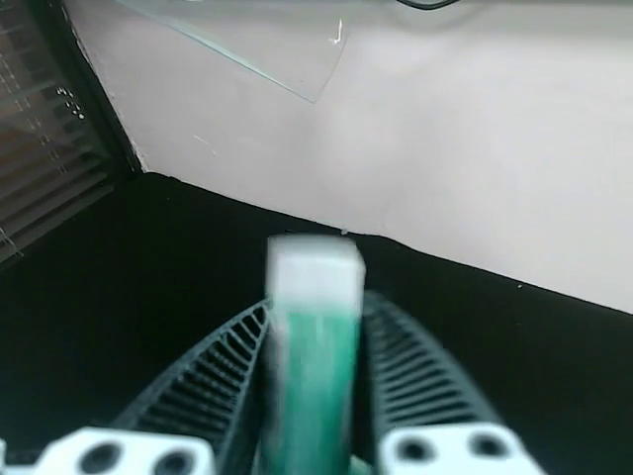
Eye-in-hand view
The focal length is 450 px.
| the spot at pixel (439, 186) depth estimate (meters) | 0.39 |
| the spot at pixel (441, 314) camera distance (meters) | 0.39 |
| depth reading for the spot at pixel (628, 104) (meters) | 0.28 |
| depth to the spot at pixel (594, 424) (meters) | 0.30 |
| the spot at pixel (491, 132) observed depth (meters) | 0.34 |
